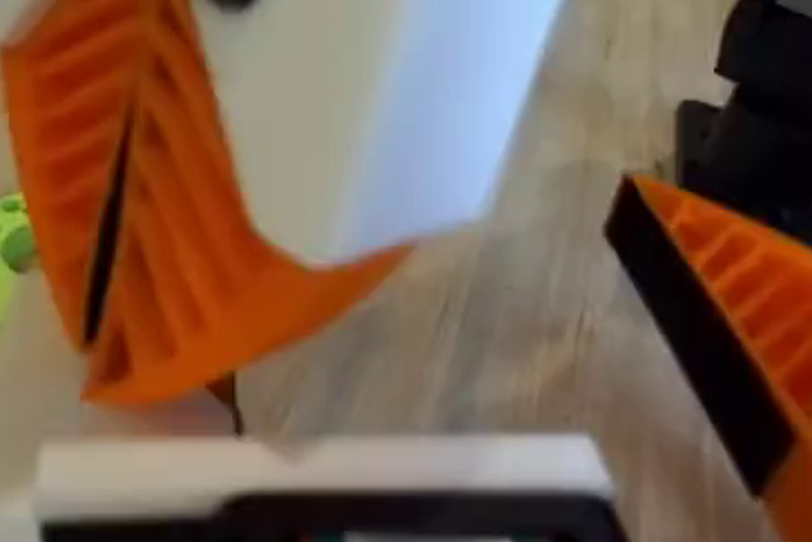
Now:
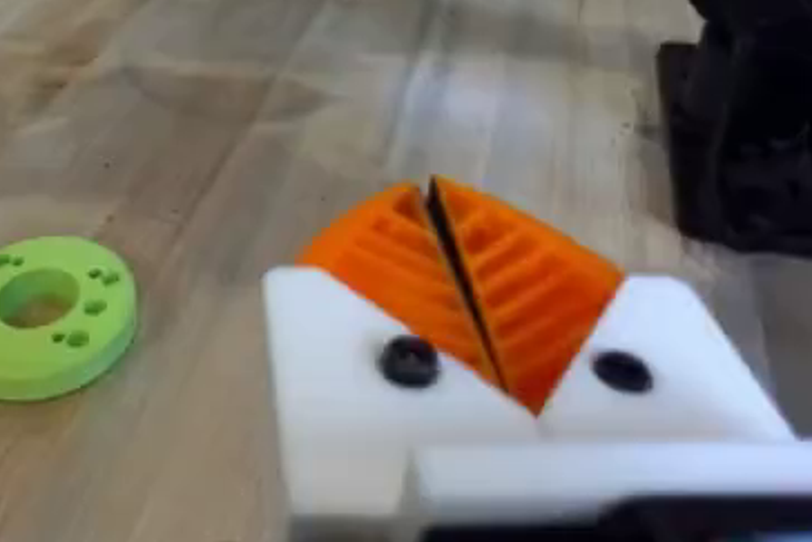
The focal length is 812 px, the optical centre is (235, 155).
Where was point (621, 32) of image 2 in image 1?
[643, 82]
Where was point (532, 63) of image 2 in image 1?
[553, 98]
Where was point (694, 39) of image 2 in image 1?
[719, 102]
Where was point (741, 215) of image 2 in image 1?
hidden
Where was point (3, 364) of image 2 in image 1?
[4, 308]
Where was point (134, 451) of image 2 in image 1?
hidden
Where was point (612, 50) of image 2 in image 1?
[633, 98]
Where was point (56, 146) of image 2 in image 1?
hidden
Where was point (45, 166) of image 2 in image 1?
hidden
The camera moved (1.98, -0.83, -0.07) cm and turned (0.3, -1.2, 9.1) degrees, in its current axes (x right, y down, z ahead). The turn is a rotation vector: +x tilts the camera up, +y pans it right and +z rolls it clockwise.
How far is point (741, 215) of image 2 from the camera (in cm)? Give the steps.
In image 1: hidden, so can't triangulate
Depth by eye ~ 40.5 cm
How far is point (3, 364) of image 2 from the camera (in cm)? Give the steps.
In image 1: (4, 308)
Lens distortion: small
With the camera's turn undone = (4, 308) rotated by (-0.3, 1.2, -9.1) degrees = (49, 345)
Parallax in x = 49 - 3 = 46 px
Pixels from centre = 49 - 235 = -186 px
Depth = (focal length * move right - pixels from centre * move ahead) / parallax = (812 * 1.98 - (-186) * (-0.07)) / 46 = (1607.76 - 13.02) / 46 = 1594.74 / 46 = 34.7 cm
